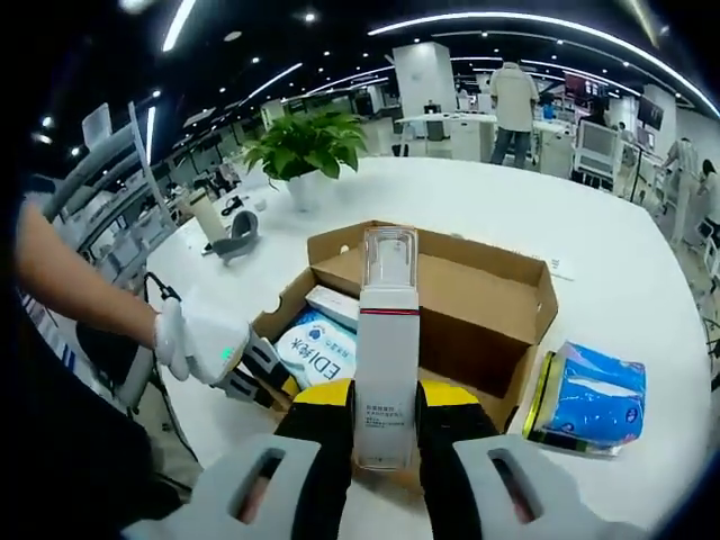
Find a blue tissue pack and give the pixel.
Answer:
(591, 396)

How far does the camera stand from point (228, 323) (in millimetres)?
153

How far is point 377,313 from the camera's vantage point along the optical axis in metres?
0.104

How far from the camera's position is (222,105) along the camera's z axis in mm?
3887

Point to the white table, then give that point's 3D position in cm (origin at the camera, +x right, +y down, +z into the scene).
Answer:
(495, 203), at (30.9, -19.1, 55.5)

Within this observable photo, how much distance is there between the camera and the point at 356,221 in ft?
1.945

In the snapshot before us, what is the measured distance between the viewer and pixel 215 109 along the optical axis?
12.810 feet

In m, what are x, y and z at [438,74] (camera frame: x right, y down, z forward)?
(1.262, -4.257, 3.582)

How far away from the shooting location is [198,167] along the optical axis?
430.5 cm

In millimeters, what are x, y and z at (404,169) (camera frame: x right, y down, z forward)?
(102, -418, 871)

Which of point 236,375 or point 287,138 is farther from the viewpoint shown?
point 287,138

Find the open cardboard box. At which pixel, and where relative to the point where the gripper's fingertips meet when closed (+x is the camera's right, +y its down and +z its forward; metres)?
[495, 295], offset (0.129, -0.031, 0.133)

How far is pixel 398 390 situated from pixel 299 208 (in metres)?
0.718

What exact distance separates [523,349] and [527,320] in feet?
0.139

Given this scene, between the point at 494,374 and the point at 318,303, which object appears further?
the point at 318,303

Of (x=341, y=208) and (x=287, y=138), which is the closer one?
(x=287, y=138)

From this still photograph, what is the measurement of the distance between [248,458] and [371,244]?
0.344ft

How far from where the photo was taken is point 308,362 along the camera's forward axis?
9.37 inches

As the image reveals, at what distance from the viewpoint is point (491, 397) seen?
8.79 inches

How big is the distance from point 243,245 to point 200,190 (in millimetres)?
221

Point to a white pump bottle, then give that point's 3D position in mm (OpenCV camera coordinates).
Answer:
(386, 360), at (3, 37, 99)

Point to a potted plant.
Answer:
(306, 146)
